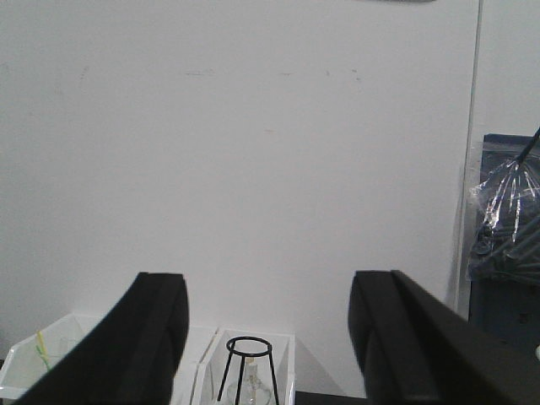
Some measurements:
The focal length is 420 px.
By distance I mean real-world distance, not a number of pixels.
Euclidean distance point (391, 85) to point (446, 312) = 804 mm
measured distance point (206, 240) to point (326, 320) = 293 mm
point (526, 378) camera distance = 68 mm
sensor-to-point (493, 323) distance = 800 mm
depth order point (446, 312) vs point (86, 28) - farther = point (86, 28)
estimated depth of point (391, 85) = 835 mm
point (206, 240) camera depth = 863 mm
